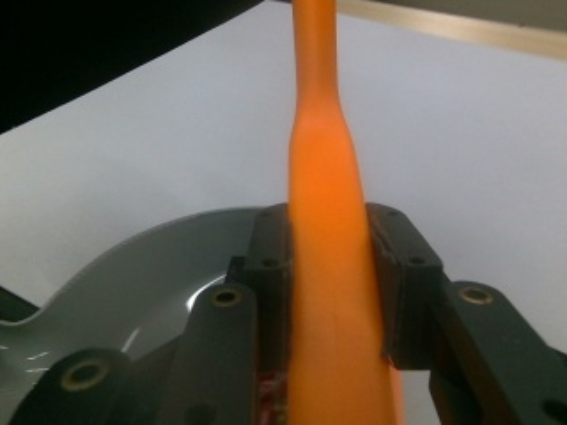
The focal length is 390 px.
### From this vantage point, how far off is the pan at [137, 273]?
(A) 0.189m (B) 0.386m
(A)

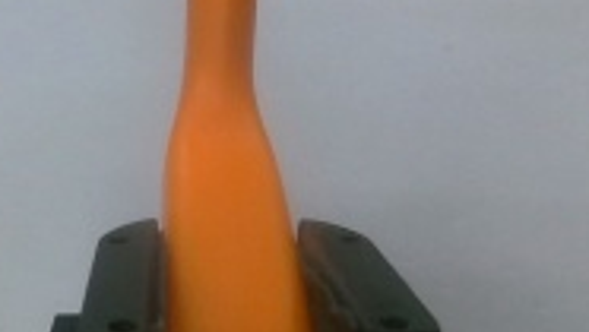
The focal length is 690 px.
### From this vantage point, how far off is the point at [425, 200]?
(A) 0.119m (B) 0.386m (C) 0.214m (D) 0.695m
(C)

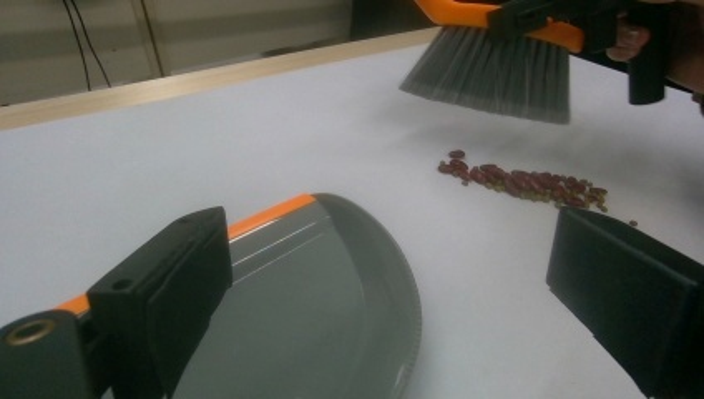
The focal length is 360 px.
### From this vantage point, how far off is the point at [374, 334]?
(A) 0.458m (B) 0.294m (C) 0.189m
(C)

